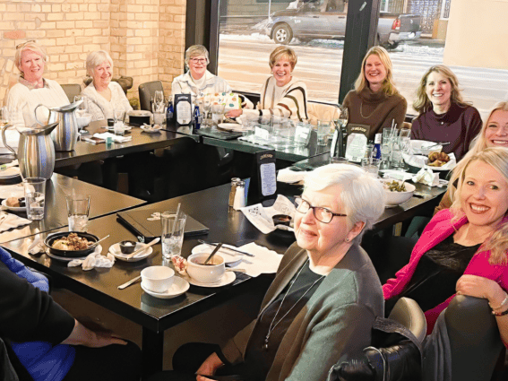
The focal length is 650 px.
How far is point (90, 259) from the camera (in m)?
2.158
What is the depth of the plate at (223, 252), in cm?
226.5
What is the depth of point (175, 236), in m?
2.193
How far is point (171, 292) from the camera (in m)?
1.988
